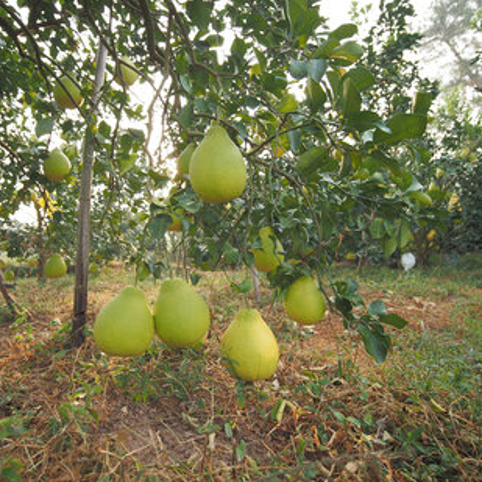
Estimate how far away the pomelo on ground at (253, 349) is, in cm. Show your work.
Edge pixels: (250, 308), (250, 381)
Actual span ≈ 24.0 cm
Apparent span = 381 − 308 = 73 px
Focal length ≈ 330 px
Distance = focal length × actual span / apparent span = 330 × 24.0 / 73 = 108.5 cm
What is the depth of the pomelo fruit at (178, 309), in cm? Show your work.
Edge pixels: (181, 278), (181, 348)
Actual span ≈ 22.5 cm
Apparent span = 348 − 278 = 70 px
Distance = focal length × actual span / apparent span = 330 × 22.5 / 70 = 106.1 cm
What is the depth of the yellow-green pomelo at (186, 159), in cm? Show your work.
Edge pixels: (192, 142), (182, 176)
Actual span ≈ 13.5 cm
Apparent span = √((192 − 182)² + (176 − 142)²) = 35 px
Distance = focal length × actual span / apparent span = 330 × 13.5 / 35 = 127.3 cm
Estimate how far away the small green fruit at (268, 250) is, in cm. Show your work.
Edge pixels: (266, 227), (269, 273)
Actual span ≈ 16.6 cm
Apparent span = √((269 − 266)² + (273 − 227)²) = 46 px
Distance = focal length × actual span / apparent span = 330 × 16.6 / 46 = 119.1 cm
